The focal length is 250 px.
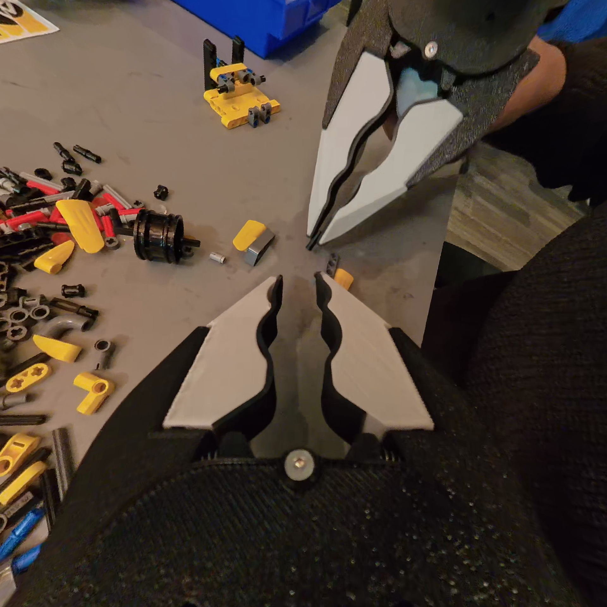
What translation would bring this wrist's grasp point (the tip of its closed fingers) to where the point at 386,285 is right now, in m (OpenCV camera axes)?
(0.070, -0.001, 0.062)

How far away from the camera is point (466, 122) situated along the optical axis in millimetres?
131

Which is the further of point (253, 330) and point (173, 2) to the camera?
point (173, 2)

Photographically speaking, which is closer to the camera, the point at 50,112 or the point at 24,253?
the point at 24,253

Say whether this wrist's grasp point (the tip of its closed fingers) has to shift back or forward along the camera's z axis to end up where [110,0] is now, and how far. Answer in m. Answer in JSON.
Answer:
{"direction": "forward", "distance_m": 0.100}

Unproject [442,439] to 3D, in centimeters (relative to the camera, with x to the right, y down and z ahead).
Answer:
(3.3, 3.2, 6.1)

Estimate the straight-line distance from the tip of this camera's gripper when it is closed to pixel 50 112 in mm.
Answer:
222

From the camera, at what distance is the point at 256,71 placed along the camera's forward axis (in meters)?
0.281

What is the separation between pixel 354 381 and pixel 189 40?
0.378 meters

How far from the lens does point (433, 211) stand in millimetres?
278

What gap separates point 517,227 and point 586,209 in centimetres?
106.3

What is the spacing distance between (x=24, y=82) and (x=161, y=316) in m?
0.210

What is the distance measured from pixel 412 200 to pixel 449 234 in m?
1.449

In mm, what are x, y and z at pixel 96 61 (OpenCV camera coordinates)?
(-175, -205, 215)

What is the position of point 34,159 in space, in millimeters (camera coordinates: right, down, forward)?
(-175, -94, 166)

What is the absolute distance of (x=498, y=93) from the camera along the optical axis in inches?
4.91

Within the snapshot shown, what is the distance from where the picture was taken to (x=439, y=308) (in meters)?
0.237

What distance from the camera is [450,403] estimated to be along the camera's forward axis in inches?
2.70

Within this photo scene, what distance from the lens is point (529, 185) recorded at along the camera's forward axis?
206.3cm

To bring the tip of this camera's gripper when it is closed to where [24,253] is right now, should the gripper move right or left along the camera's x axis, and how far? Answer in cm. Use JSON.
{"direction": "left", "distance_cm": 15.1}

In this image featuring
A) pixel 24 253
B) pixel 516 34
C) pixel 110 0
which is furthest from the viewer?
pixel 110 0

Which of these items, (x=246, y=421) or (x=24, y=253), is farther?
(x=24, y=253)

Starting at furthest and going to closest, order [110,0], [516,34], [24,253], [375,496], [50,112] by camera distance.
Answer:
1. [110,0]
2. [50,112]
3. [24,253]
4. [516,34]
5. [375,496]

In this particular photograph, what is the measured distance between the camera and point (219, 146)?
0.220 meters

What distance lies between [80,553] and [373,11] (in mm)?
224

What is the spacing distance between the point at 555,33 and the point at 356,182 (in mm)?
1554

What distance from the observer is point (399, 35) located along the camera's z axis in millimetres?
129
